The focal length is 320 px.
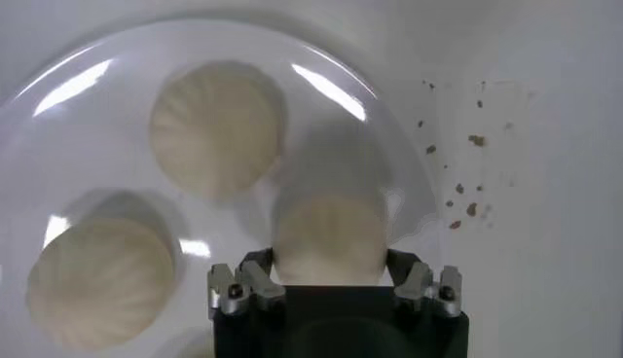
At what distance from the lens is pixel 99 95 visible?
0.678ft

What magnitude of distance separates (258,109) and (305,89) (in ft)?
0.118

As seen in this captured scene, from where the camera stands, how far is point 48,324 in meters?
0.189

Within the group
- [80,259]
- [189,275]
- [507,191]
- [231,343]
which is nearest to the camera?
[231,343]

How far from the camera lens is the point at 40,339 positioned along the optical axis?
8.35 inches

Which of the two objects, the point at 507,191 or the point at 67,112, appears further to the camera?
the point at 507,191

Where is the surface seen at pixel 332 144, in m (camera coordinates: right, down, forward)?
(0.013, -0.026, 0.235)

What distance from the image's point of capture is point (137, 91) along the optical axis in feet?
0.694

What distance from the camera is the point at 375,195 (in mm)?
240

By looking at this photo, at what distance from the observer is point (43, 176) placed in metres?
0.206

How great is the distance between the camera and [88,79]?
20.3 cm

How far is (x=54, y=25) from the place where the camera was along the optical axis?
0.694 feet

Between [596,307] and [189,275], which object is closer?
[189,275]

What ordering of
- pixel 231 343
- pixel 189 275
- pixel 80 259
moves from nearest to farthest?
pixel 231 343, pixel 80 259, pixel 189 275

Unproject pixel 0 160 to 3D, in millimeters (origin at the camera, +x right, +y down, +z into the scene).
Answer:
(-195, -13, 197)

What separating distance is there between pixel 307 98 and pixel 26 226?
204 mm

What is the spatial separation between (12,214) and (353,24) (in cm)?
26.6

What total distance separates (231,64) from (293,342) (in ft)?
0.578

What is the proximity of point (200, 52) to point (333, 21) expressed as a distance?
99mm

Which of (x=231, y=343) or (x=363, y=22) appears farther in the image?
(x=363, y=22)

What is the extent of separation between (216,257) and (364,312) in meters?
0.126

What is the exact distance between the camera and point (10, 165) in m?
0.199

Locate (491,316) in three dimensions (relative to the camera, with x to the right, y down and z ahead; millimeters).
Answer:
(146, 113, 261)
